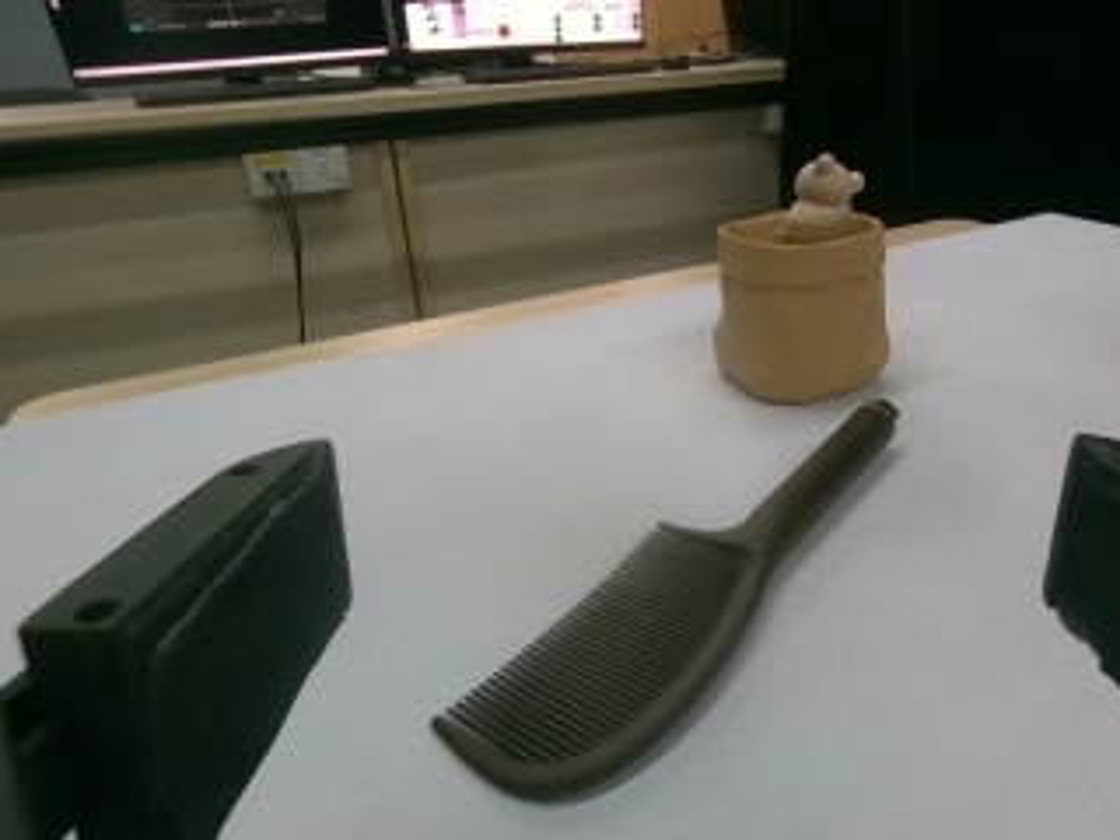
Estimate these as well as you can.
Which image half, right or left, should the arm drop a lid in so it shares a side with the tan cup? right
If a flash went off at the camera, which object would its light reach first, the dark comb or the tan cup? the dark comb
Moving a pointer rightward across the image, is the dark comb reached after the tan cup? no
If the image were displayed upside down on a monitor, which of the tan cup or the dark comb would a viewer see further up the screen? the dark comb
